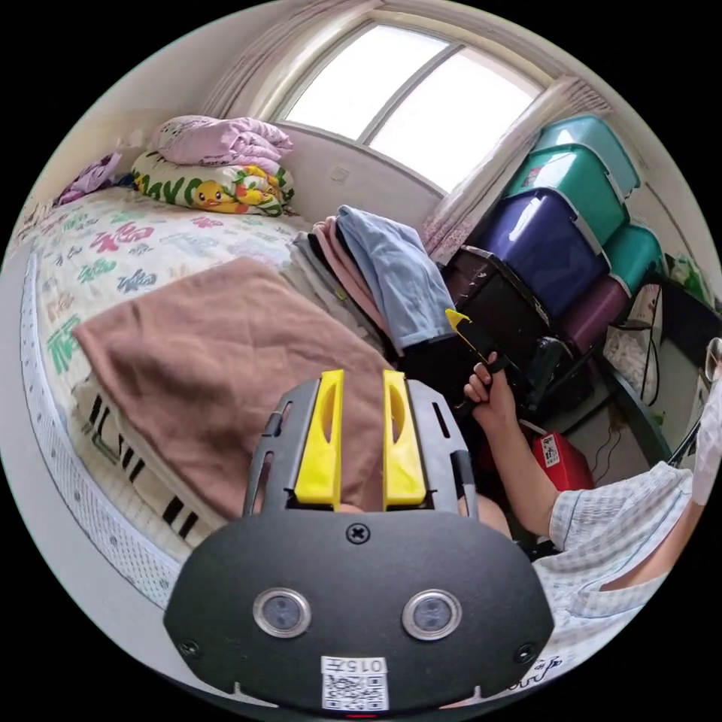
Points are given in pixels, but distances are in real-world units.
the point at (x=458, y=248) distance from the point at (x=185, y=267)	0.944 m
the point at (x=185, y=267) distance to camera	0.298 m
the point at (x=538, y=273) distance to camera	0.496 m
